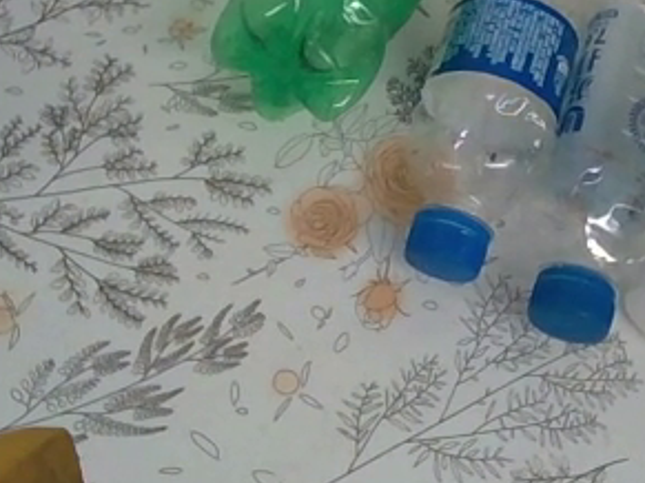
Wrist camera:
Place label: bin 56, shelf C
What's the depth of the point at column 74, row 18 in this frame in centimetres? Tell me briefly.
Estimated at 35 cm.

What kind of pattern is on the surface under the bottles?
It has a printed pattern of leafy sprigs and orange flowers on a pale background.

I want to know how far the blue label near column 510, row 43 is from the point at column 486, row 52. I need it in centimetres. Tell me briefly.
1 cm

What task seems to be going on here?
Possibly picking up or sorting plastic items.

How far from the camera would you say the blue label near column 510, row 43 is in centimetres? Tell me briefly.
It's about 33 cm away.

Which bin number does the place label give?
The label gives bin 56.

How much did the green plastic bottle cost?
Can't tell from the photo.

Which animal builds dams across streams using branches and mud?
The beaver.

